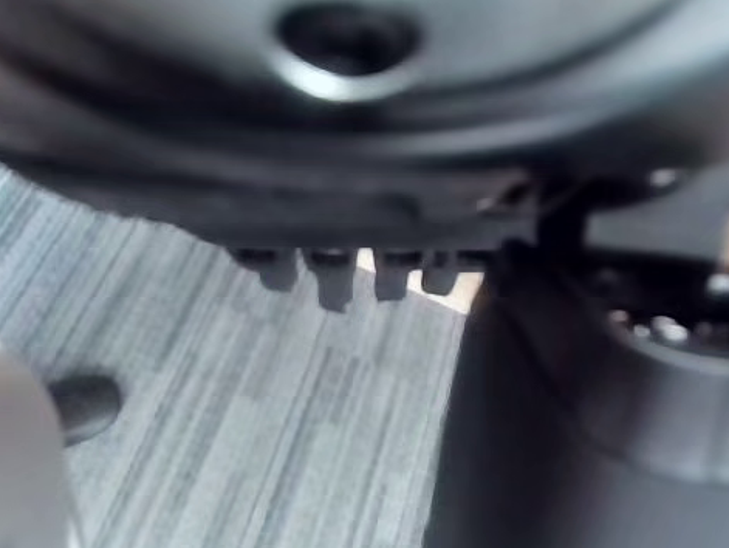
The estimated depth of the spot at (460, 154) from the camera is 0.051m.
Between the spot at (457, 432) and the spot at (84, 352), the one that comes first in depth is the spot at (457, 432).
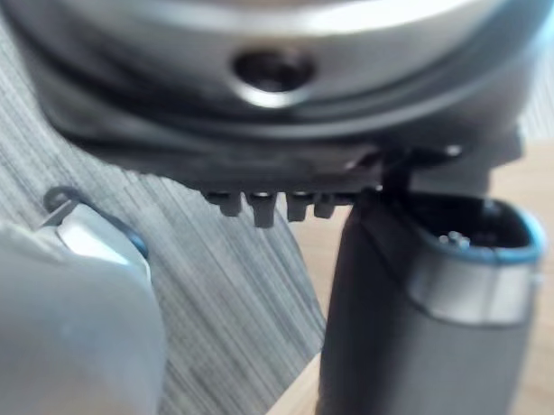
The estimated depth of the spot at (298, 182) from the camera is 0.071m.
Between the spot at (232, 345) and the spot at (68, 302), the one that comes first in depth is the spot at (68, 302).
